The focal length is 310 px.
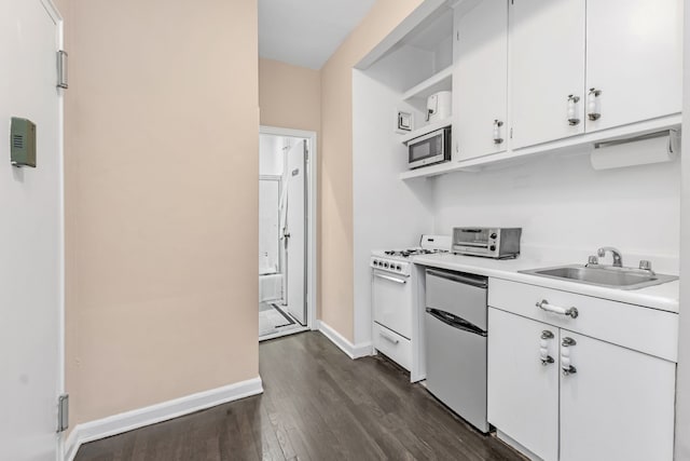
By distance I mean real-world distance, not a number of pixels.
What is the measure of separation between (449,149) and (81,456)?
284 centimetres

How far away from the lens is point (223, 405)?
202cm

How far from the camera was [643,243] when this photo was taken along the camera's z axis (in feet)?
5.15

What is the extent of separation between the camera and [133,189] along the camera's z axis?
180 centimetres

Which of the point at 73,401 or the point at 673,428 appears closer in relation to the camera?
the point at 673,428

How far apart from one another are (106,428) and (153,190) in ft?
4.41

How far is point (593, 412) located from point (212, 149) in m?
2.33

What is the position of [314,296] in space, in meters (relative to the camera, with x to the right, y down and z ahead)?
(-0.33, 0.71, 3.37)

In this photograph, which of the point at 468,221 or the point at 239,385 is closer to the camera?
the point at 239,385

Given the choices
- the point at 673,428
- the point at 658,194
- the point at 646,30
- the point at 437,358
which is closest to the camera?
the point at 673,428

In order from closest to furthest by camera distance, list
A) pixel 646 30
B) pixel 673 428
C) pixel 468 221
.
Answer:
1. pixel 673 428
2. pixel 646 30
3. pixel 468 221

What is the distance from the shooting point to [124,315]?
1779 mm

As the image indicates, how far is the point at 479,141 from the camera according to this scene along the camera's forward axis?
2.04m

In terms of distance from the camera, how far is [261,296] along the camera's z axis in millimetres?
4555

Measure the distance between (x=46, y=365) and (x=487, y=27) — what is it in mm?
2894

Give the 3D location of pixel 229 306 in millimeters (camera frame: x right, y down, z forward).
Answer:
(-763, 497, 2064)

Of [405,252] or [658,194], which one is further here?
[405,252]

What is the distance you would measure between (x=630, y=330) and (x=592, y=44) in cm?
126

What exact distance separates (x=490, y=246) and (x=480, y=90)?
1.01m

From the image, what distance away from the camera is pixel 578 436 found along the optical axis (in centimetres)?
129

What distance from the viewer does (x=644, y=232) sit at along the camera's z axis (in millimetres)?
1567

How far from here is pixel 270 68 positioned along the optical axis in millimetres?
3168

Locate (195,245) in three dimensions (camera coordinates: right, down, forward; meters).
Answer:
(-0.93, 0.09, 1.96)
